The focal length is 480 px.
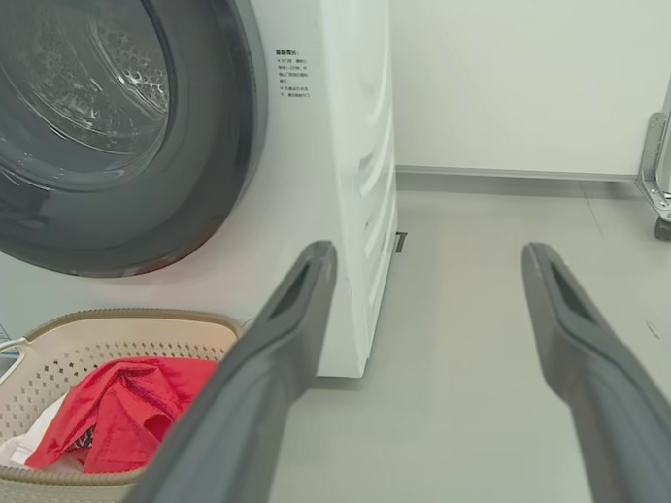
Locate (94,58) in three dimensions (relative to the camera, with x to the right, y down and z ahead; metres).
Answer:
(-0.259, -0.209, 0.560)

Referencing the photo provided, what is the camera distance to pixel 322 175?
527 millimetres

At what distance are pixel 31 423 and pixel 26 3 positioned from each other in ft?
1.599

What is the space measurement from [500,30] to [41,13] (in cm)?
82.1

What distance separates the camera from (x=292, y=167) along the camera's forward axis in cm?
53.0

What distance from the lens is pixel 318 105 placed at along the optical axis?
0.488m

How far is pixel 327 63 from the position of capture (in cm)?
47.0

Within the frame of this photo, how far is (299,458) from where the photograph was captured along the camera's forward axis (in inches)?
24.72

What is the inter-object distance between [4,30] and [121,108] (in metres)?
0.144

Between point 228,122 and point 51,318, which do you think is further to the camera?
point 51,318

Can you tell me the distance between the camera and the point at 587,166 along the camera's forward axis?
1.079 meters

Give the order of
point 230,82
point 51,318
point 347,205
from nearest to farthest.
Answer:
point 230,82
point 347,205
point 51,318

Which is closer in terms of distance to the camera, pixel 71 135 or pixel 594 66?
pixel 71 135

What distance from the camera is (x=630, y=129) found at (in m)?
1.008

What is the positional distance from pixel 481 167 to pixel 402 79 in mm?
286

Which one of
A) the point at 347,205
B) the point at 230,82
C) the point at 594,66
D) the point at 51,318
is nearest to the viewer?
the point at 230,82

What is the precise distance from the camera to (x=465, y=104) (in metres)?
1.087

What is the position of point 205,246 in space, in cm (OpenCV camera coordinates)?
(-15.4, -0.6, 60.7)

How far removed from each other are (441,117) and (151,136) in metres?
0.731

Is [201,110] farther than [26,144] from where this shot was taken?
No

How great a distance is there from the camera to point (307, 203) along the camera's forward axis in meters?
0.549

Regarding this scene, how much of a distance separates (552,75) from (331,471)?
90.9 cm

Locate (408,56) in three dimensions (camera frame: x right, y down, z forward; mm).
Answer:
(162, -438, 1067)
